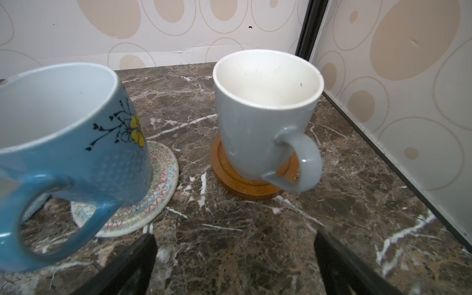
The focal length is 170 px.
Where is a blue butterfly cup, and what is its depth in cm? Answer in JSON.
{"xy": [74, 148], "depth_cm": 8.8}
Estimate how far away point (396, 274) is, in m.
0.139
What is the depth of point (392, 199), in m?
0.180
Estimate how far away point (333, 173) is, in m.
0.200
